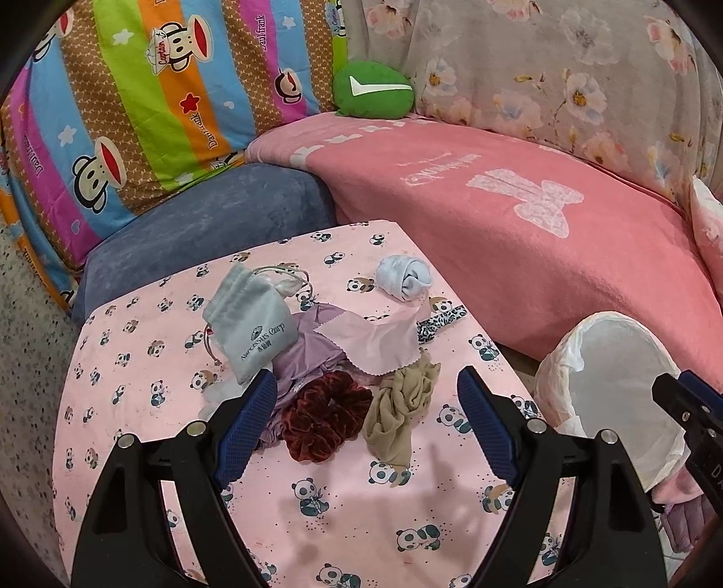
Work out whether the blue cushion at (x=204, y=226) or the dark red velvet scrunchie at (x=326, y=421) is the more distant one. the blue cushion
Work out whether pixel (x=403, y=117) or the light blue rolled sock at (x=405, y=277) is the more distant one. pixel (x=403, y=117)
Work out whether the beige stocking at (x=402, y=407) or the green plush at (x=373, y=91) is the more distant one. the green plush
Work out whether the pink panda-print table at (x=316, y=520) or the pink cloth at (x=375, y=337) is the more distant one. the pink cloth
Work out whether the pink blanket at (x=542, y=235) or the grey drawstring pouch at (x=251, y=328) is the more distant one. the pink blanket
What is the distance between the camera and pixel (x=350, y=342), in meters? roughly 0.244 m
